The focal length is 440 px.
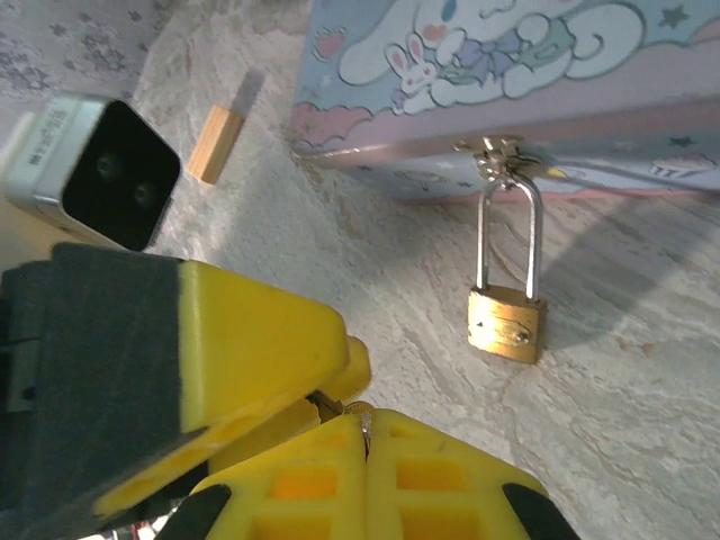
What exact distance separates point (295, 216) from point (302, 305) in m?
0.20

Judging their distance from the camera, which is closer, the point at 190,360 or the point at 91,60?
the point at 190,360

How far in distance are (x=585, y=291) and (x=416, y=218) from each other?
3.52 inches

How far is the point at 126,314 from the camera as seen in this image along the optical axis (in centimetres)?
8.7

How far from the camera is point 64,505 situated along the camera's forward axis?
76mm

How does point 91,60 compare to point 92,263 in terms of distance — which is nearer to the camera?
point 92,263

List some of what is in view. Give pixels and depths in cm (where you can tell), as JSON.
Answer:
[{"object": "key", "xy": [361, 412]}, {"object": "padlock", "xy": [506, 324], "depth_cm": 17.1}, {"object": "tin", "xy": [484, 101], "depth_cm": 13.0}]

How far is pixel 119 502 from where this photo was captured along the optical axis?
8.7 cm

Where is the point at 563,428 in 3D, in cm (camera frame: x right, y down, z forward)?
(7.8, 6.1, 16.8)

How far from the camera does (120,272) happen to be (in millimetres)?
91

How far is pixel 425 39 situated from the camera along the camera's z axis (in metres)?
0.15

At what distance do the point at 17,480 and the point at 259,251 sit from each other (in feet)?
0.74

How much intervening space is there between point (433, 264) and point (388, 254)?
0.095 ft

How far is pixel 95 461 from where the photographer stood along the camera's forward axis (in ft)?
0.26

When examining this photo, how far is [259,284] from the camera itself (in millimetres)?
95

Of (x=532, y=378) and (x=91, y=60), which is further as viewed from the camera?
(x=91, y=60)

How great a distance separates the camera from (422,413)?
207mm

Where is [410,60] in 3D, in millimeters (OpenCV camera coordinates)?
(17, -73, 152)
